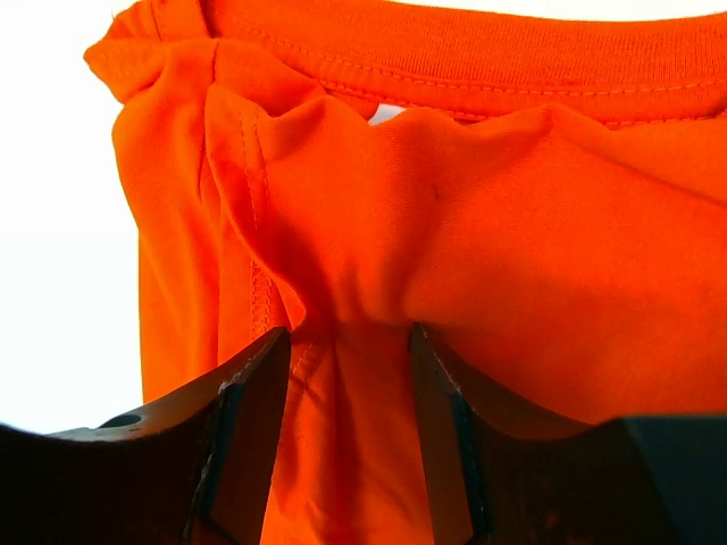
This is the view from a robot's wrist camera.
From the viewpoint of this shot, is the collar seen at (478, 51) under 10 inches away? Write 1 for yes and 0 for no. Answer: 1
